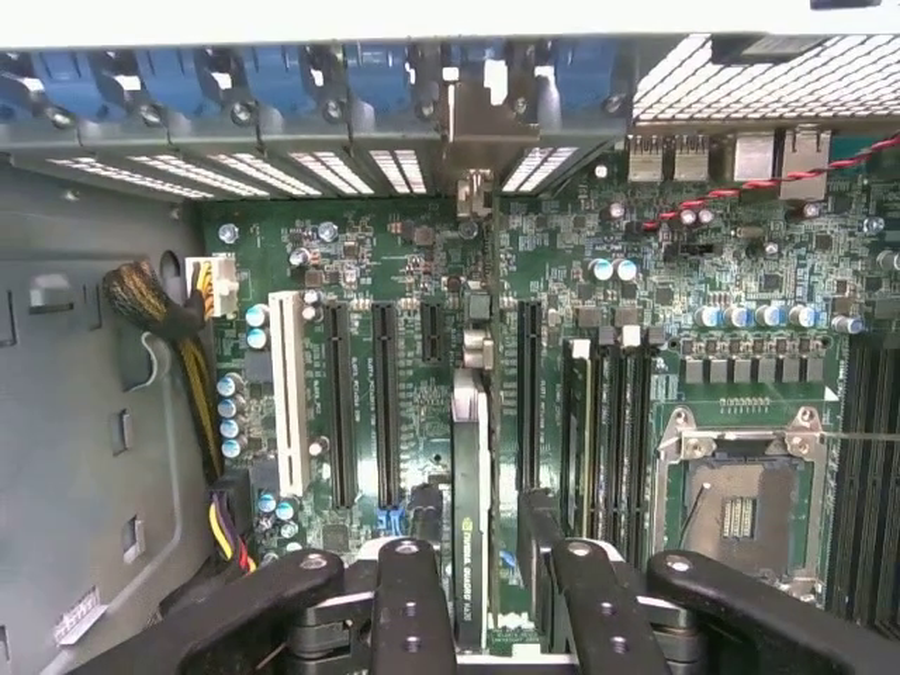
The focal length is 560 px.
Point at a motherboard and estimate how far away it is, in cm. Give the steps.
Location: (423, 364)
Edges: (223, 446), (846, 363)
Apparent size = sqrt((846 - 223)^2 + (446 - 363)^2) = 629 px
Real size ≈ 27.1 cm
Distance = focal length * real size / apparent size = 560 * 27.1 / 629 = 24.1 cm
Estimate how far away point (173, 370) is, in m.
0.217
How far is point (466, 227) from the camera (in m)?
0.222
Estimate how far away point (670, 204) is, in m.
0.228
